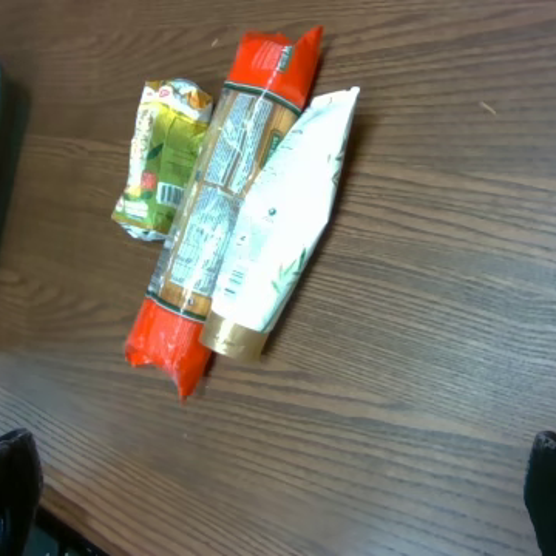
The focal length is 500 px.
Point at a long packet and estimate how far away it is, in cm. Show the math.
Location: (271, 79)
Edge pixels: (161, 368), (286, 39)
Size in pixels = sqrt((286 - 161)^2 + (368 - 39)^2) = 352 px
True size: about 27.4 cm
Distance from the camera = focal length * true size / size in pixels = 500 * 27.4 / 352 = 38.9 cm
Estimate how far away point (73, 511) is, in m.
0.462
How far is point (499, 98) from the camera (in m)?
0.343
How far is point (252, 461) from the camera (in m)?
0.384
